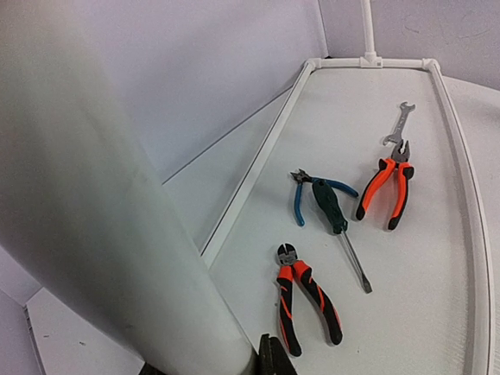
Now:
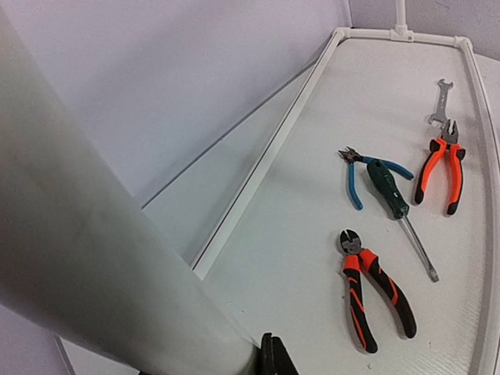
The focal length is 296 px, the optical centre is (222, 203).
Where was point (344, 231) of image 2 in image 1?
[283, 245]
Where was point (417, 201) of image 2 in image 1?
[358, 218]
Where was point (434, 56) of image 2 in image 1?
[402, 80]
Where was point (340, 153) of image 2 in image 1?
[291, 174]
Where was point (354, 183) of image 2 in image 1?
[299, 202]
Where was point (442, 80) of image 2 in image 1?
[404, 103]
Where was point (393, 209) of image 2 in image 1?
[332, 225]
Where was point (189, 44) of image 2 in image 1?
[160, 76]
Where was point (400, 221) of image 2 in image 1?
[339, 236]
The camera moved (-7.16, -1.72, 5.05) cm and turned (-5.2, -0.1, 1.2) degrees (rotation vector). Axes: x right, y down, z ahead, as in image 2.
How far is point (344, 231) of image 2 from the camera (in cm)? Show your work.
In image 1: (283, 245)
Lens distortion: too large to triangulate
Depth by eye ≈ 35.7 cm
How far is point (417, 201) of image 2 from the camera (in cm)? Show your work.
In image 1: (358, 218)
Lens distortion: too large to triangulate
Depth by eye ≈ 34.6 cm
